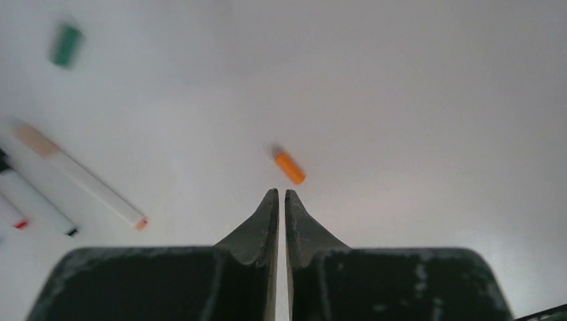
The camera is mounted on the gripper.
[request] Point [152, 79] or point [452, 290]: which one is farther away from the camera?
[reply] point [152, 79]
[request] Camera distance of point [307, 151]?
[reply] around 254 mm
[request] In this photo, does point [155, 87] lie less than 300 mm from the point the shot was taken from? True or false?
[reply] true
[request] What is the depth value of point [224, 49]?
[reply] around 228 mm
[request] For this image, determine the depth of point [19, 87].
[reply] around 222 mm
